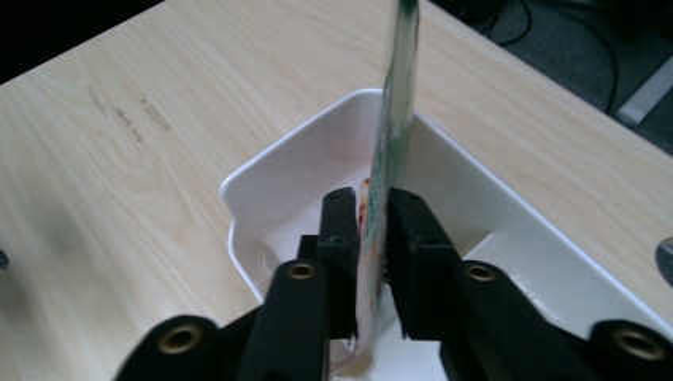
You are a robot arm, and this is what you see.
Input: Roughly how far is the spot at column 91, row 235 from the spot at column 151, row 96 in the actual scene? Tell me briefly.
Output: Around 14.4 cm.
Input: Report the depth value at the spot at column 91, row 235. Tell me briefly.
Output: Close to 28.0 cm.
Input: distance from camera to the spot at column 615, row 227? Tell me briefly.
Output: Maybe 27.4 cm.
